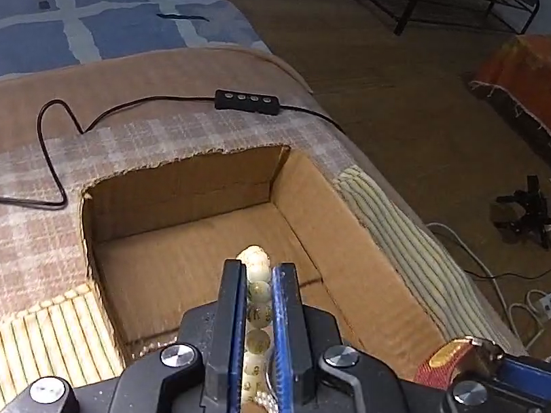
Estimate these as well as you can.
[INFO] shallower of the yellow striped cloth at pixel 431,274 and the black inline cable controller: yellow striped cloth
